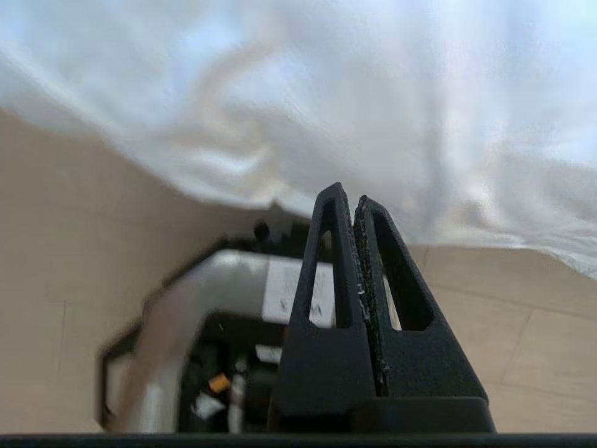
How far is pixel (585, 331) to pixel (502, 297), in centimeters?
20.9 cm
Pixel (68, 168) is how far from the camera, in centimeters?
78.1 cm
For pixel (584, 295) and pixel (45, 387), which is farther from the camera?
pixel (45, 387)
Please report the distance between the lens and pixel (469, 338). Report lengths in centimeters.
86.8 cm
